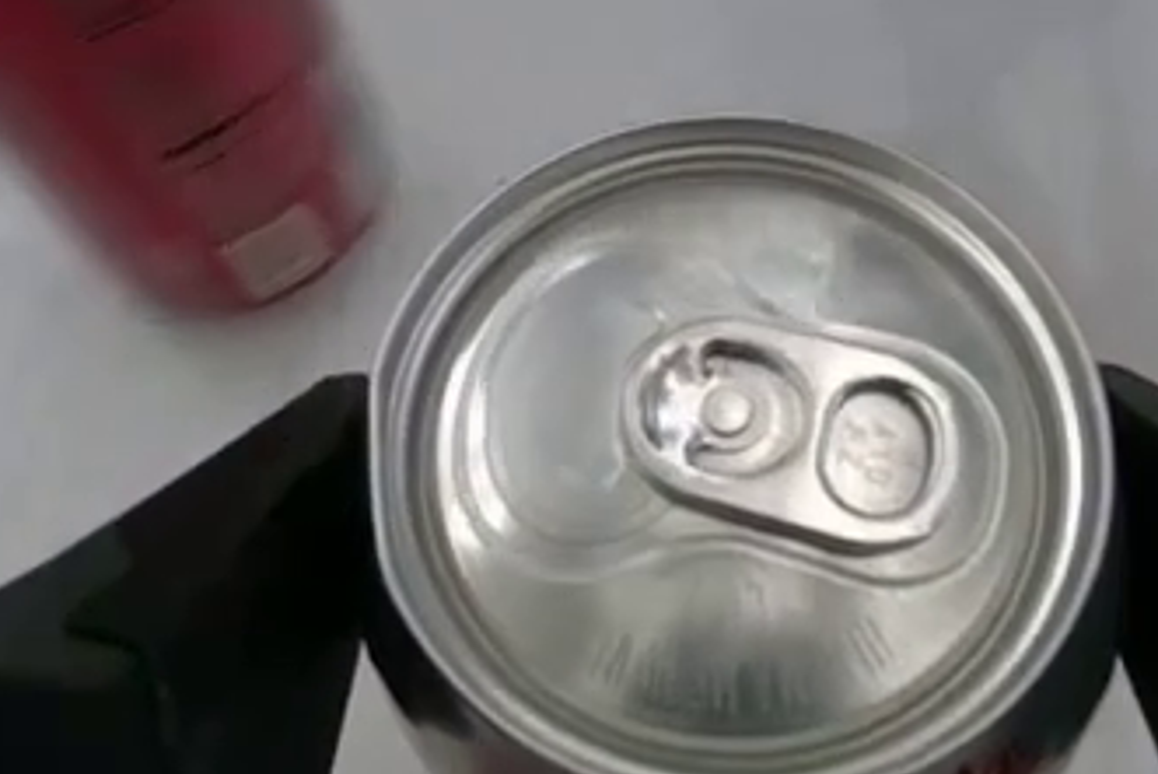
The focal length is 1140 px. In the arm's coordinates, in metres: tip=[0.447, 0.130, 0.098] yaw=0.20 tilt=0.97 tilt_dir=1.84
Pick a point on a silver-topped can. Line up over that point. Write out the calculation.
Silver-topped can: pixel (746, 485)
Going straight down, the gripper lands at: (718, 448)
Gap right in the image: about 0.001 m
Gap up in the image: about -0.015 m
Image right, in the arm's axes = (cos(yaw), sin(yaw)) = (cos(0.20), sin(0.20)) = (0.980, 0.199)
Image up, in the arm's axes = (-sin(yaw), cos(yaw)) = (-0.199, 0.980)
Move = gap right * image right + gap up * image up = 0.001 * (0.980, 0.199) + (-0.015) * (-0.199, 0.980) = (0.004, -0.015) m
Target = tip + move = (0.447, 0.130) + (0.004, -0.015) = (0.451, 0.115) m
Distance to move = sqrt(0.004^2 + (-0.015)^2) = 0.016 m
Lined up to begin with (within 0.02 m)? 0.016 < 0.02, so yes
